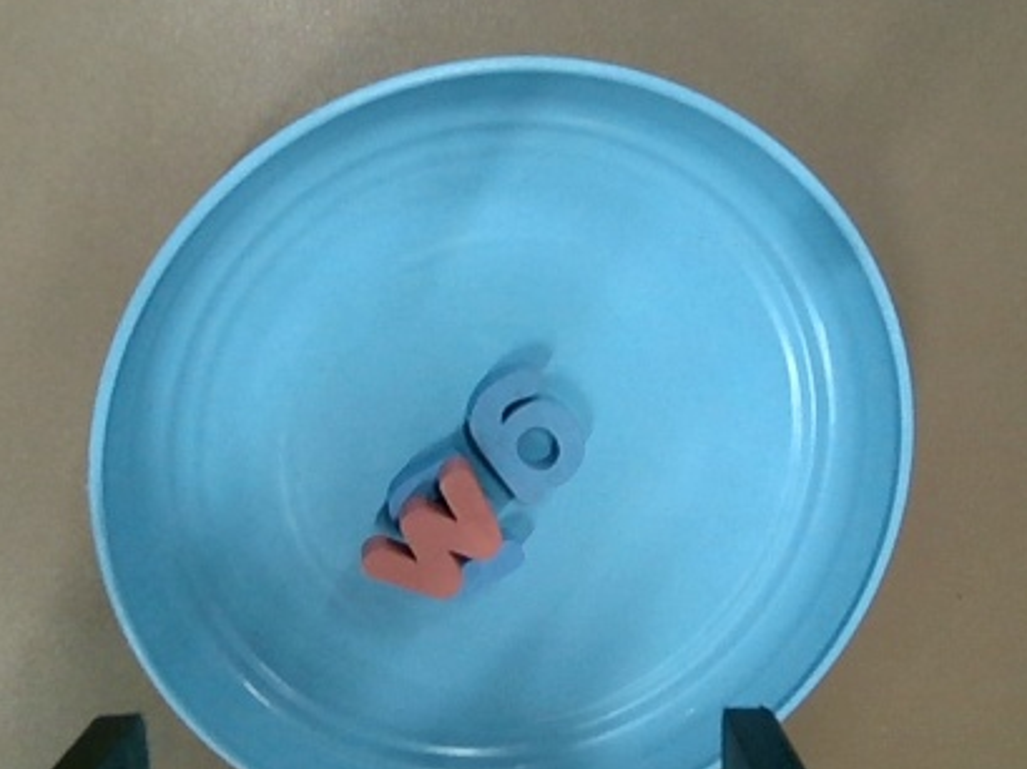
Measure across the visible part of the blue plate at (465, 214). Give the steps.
Physical span ~ 19.4 cm
Edge pixels: (175, 708), (824, 188)
Span in the image = sqrt((824 - 175)**2 + (708 - 188)**2) = 832 px
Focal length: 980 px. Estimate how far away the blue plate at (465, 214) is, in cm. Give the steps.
Depth = focal length * physical span / span in the image = 980 * 19.4 / 832 = 22.9 cm
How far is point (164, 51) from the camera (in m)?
0.216
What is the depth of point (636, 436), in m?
0.254
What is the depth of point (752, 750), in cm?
13.3
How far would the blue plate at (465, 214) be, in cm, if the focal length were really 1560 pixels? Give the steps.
Depth = focal length * physical span / span in the image = 1560 * 19.4 / 832 = 36.4 cm
